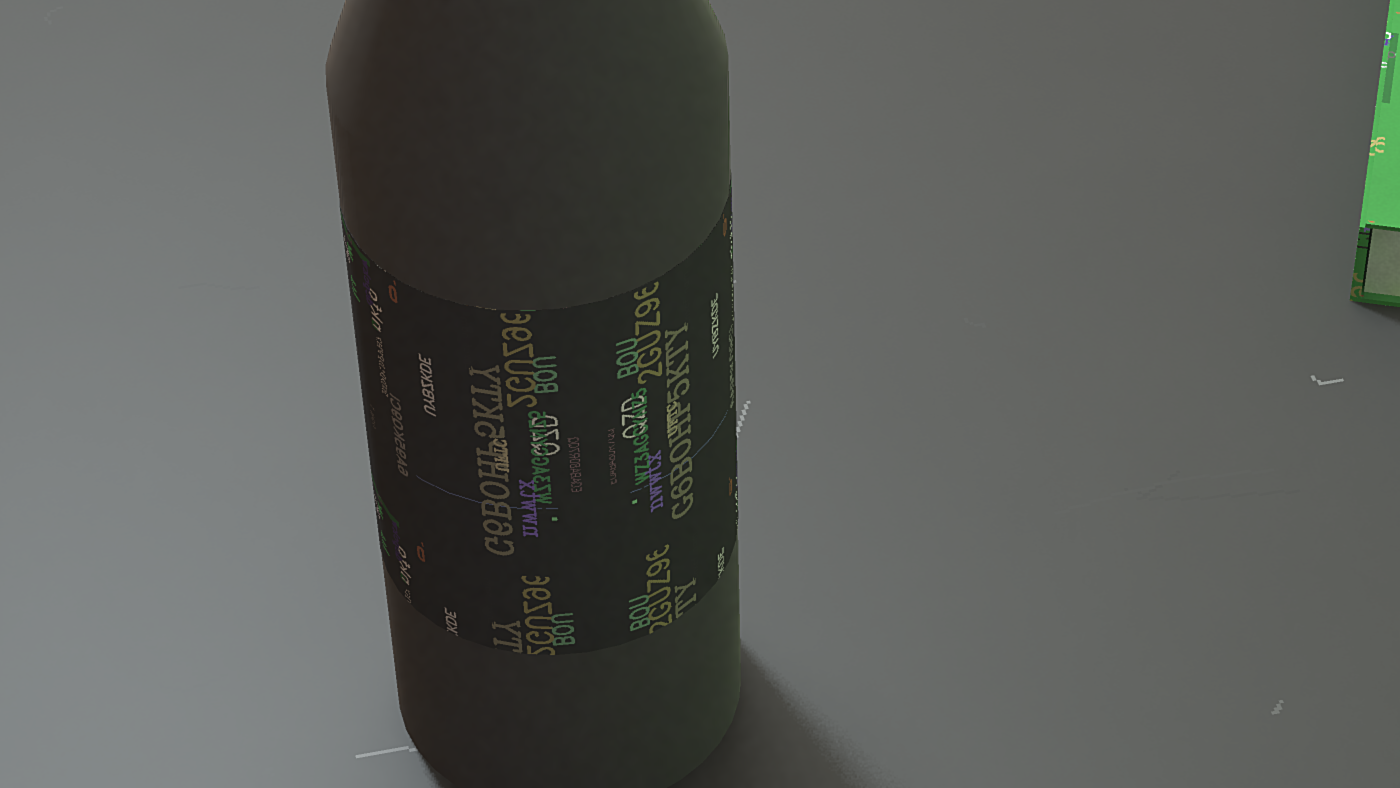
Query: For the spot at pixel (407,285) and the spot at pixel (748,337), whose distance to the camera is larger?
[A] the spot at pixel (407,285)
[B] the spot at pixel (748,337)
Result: [B] the spot at pixel (748,337)
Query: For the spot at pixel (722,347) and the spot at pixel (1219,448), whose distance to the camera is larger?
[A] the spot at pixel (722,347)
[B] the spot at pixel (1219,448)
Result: [B] the spot at pixel (1219,448)
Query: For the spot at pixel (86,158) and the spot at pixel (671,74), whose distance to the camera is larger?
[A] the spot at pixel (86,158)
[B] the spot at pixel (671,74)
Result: [A] the spot at pixel (86,158)
